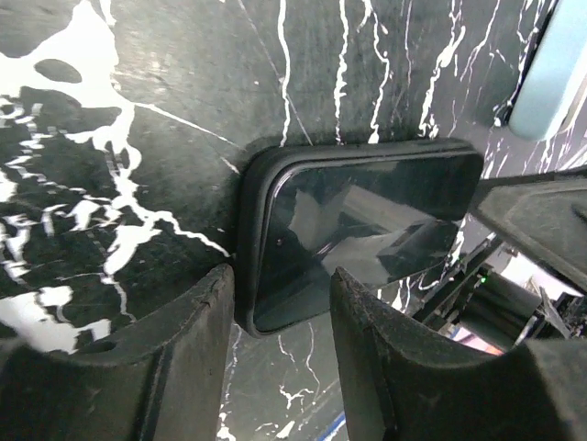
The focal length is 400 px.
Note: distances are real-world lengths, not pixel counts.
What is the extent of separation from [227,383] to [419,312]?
0.669 feet

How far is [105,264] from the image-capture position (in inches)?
4.45

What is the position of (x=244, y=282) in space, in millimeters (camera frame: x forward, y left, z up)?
(146, 18, -23)

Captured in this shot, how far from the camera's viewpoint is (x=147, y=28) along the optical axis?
9.3cm

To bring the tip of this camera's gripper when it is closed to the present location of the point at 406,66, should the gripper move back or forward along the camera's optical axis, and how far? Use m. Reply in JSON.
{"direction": "forward", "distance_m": 0.020}

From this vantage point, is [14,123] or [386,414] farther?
[14,123]

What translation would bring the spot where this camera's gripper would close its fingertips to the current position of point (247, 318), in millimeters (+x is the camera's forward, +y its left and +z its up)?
(3, 13, -19)

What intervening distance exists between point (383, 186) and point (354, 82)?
44 millimetres

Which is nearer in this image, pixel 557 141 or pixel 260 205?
pixel 260 205

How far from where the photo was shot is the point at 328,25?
0.130m

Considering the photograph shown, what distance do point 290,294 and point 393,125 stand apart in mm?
90

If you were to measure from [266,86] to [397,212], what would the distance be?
9.0 cm

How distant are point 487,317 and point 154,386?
1.191 ft

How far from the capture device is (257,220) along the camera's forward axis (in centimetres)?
13.4

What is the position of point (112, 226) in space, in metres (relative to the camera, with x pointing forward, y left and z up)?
(0.110, 0.051, -0.002)

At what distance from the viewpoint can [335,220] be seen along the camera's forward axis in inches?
6.16

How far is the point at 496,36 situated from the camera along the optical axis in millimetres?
212

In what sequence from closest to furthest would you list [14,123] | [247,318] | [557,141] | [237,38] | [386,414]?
[386,414] → [14,123] → [237,38] → [247,318] → [557,141]

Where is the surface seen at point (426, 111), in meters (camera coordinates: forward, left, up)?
(0.198, -0.066, 0.054)

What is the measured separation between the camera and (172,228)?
0.406 feet

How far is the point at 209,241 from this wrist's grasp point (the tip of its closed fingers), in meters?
0.029

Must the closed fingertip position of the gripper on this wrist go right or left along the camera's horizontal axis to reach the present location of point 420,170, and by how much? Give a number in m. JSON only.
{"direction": "right", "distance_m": 0.062}

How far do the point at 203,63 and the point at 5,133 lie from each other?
1.97 inches

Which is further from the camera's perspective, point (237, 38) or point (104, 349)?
point (237, 38)

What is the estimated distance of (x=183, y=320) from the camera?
89 millimetres

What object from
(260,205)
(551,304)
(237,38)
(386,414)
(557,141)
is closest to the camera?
(386,414)

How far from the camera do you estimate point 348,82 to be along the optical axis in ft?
0.489
